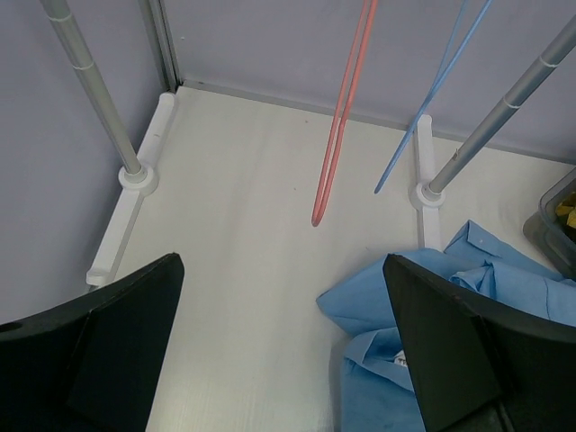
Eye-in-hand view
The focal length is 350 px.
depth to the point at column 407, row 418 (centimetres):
43.2
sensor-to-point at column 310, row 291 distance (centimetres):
55.2
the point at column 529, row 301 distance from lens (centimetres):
43.3
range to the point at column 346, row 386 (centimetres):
45.6
